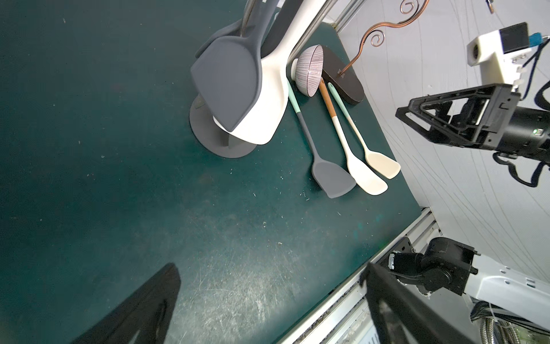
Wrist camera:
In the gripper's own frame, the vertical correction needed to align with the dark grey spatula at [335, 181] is 12.7 centimeters down.
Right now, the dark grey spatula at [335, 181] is 35.2 centimeters from the gripper tips.
